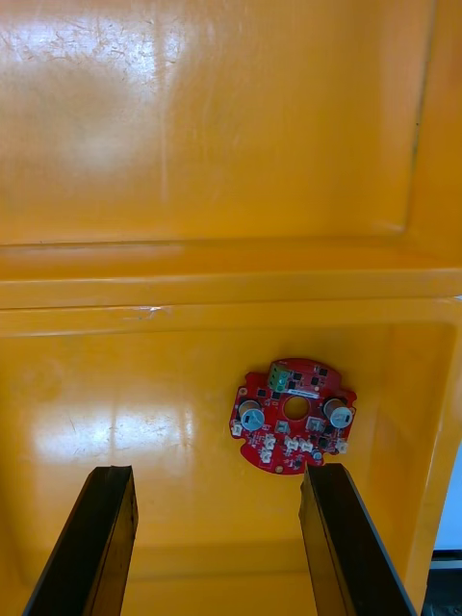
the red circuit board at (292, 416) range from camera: 28.0 cm
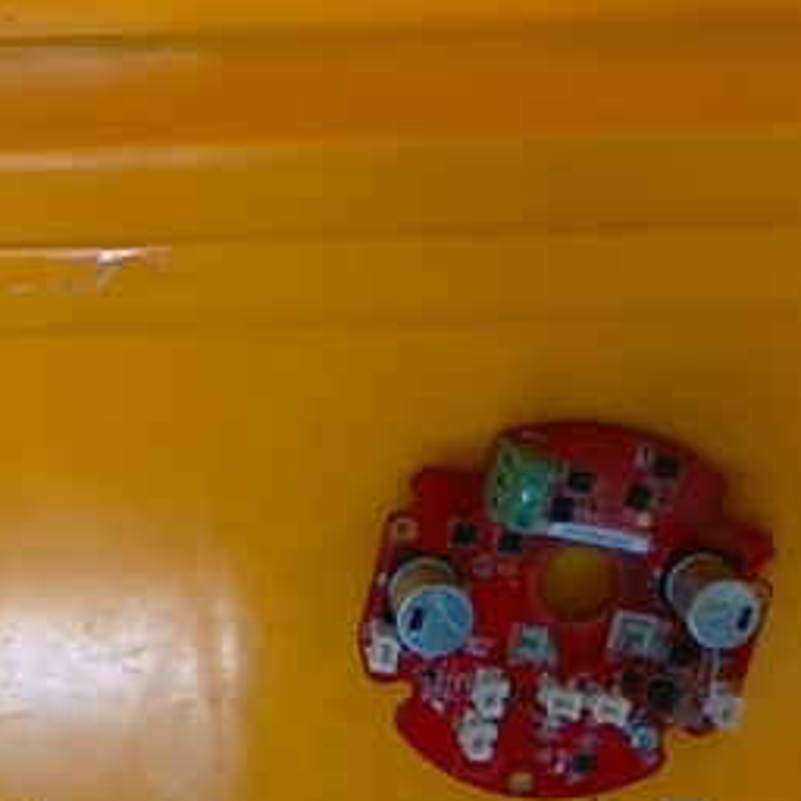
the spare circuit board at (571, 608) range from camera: 28.0 cm
